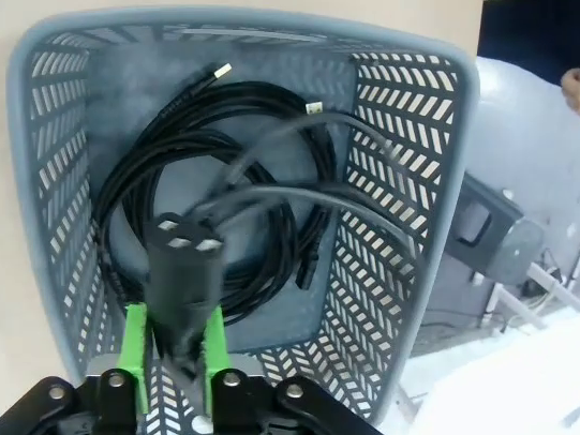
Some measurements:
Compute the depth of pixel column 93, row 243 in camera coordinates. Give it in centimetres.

26.3 centimeters

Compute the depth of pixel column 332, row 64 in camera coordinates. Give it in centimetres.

28.0 centimeters

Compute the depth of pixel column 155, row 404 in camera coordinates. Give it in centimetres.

29.9 centimeters

